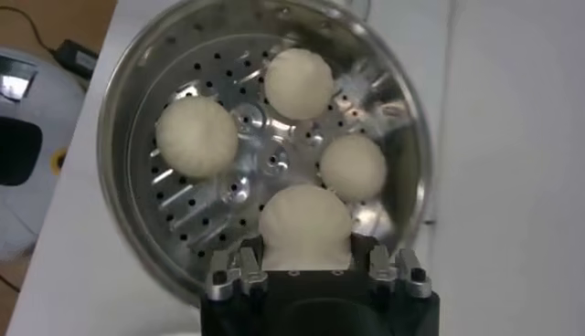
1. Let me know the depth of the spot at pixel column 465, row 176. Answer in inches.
20.6 in
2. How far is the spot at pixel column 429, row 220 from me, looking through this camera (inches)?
22.2 in
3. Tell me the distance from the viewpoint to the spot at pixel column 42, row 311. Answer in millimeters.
363 mm
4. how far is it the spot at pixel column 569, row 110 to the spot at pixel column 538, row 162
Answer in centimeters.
7.6 cm
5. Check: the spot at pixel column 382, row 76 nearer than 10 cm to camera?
No
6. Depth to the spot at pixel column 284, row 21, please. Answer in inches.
12.0 in
